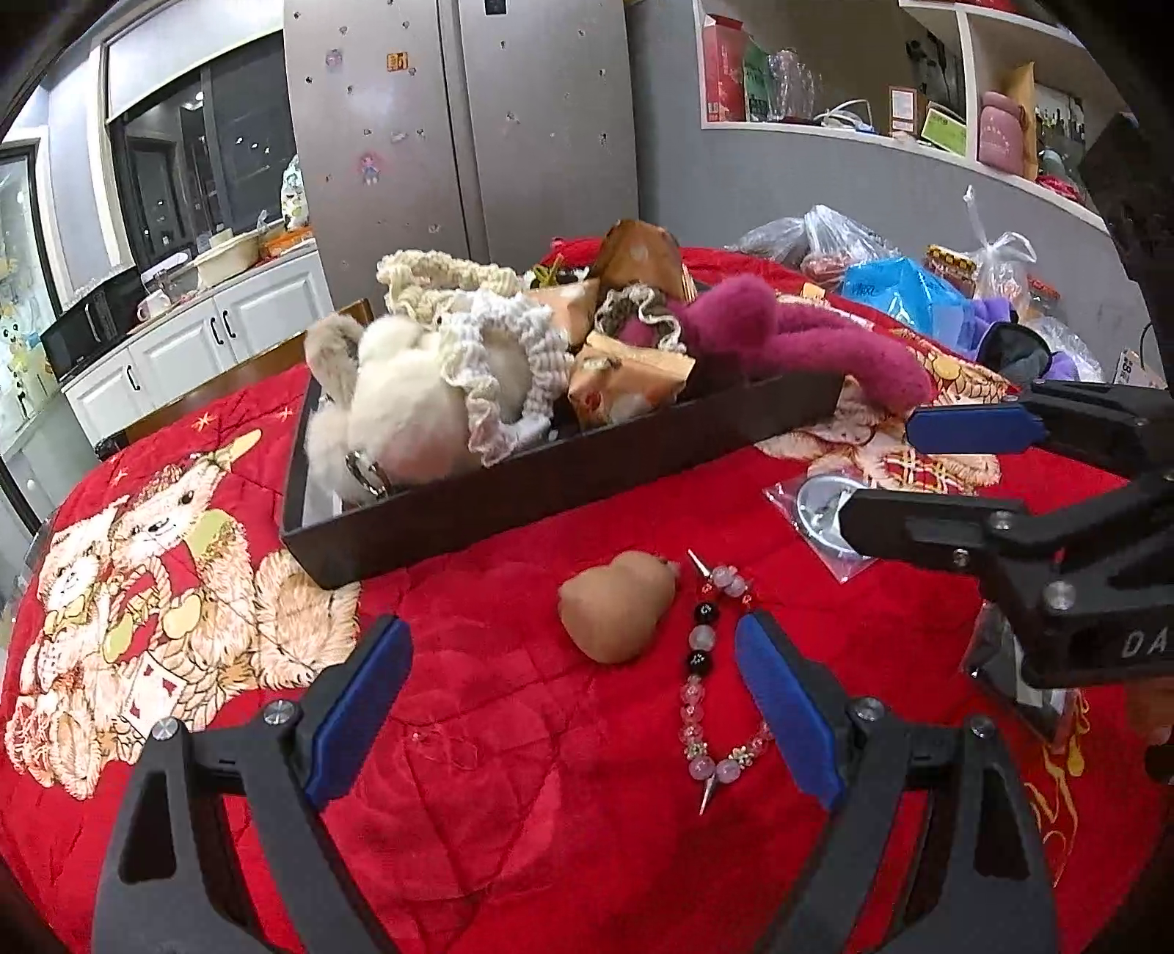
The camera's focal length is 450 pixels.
Imagine the robot picked up the fridge at (x=458, y=127) and placed it at the dark tray at (x=425, y=521). Would it have moved the object closer to the camera or farther from the camera?
Answer: closer
Depth check: is the fridge at (x=458, y=127) closer to or farther from the camera than the tan gourd-shaped toy is? Answer closer or farther.
Answer: farther
Horizontally in the photo, is the path from the tan gourd-shaped toy to the dark tray at (x=425, y=521) to the right or to the left?
Answer: left
